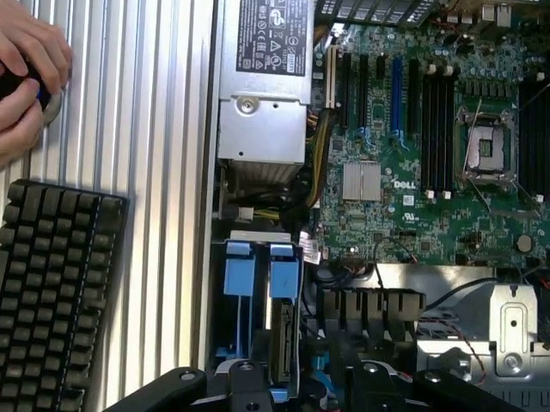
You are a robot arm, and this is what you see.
Input: how far away is the spot at <274, 72> from the camera in this shot
Measure in meters.
Output: ~0.242 meters
Input: please estimate depth for the spot at <443, 198>
Measure in meters.
Output: ~0.397 meters
Input: Quick one: depth of the spot at <77, 75>? Measure in meters.
Output: ~0.397 meters
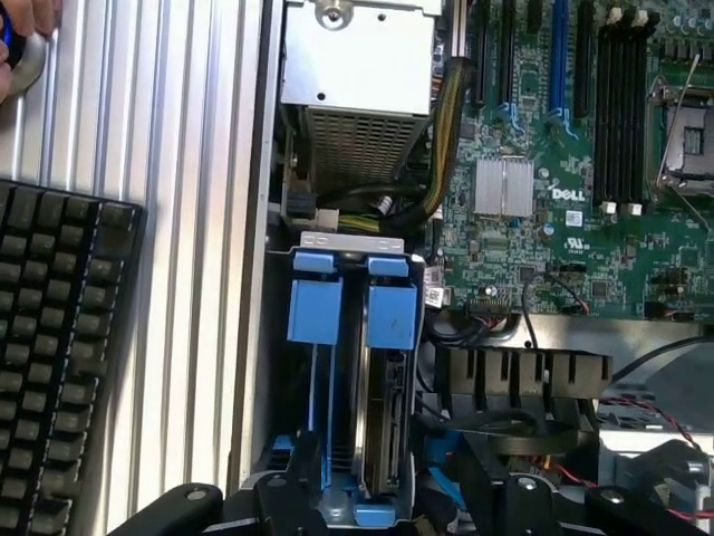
Input: how far away is the spot at <385, 222> from the camera in this shot
Measure in meters.
Output: ~0.257 meters
Input: please estimate depth for the spot at <111, 476>
Measure in meters.
Output: ~0.329 meters
Input: Quick one: depth of the spot at <409, 305>? Measure in meters.
Output: ~0.187 meters
